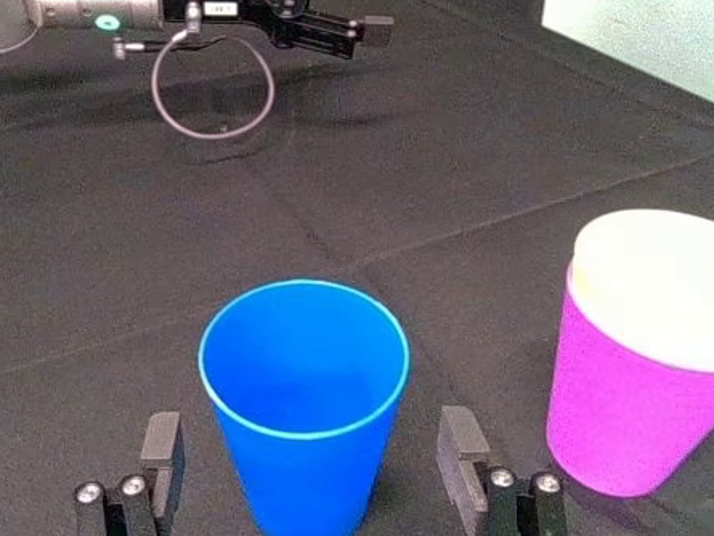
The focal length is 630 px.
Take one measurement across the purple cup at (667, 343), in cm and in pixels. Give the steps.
True size: about 10.3 cm
Edge pixels: (646, 495), (686, 213)
Size in the image = sqrt((686 - 646)^2 + (495 - 213)^2) = 285 px
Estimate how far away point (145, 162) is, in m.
0.45
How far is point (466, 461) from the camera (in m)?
0.16
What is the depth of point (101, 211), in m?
0.40
